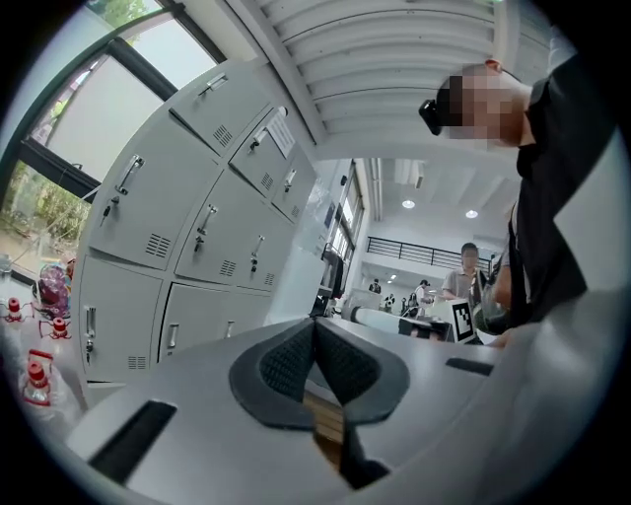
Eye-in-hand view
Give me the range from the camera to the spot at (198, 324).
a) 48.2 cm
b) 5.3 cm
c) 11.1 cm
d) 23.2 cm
a
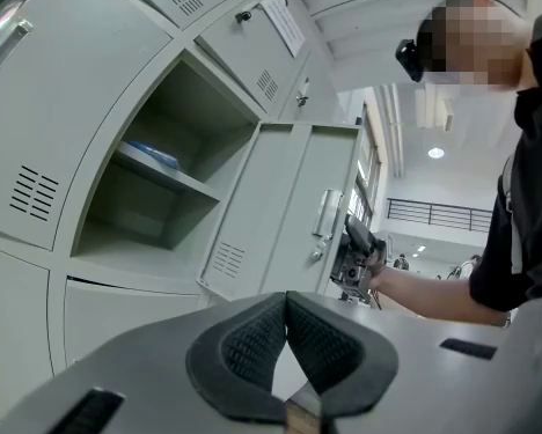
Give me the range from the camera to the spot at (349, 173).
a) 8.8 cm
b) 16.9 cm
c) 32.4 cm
c
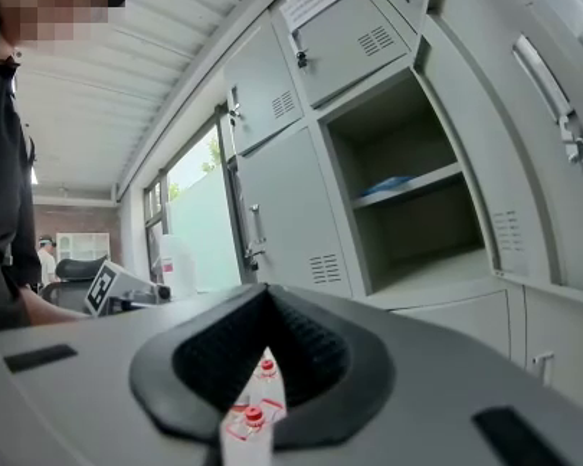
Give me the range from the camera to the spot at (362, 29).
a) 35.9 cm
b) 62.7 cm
a
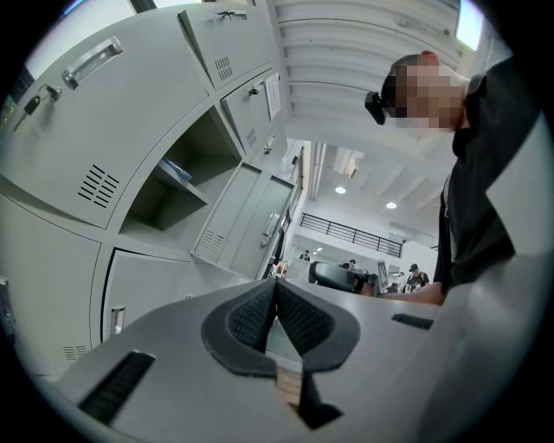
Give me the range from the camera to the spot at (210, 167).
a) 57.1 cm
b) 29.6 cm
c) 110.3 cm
a
